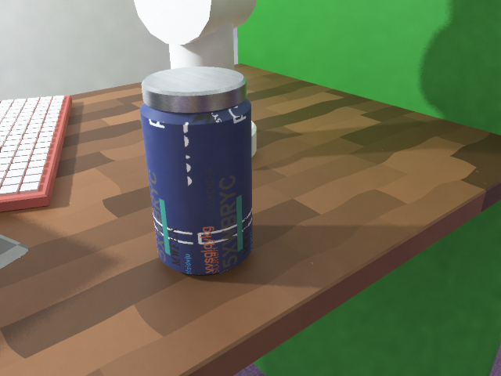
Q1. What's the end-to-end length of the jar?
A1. 0.157m

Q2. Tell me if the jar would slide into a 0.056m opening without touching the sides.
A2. No

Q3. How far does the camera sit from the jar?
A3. 0.306m

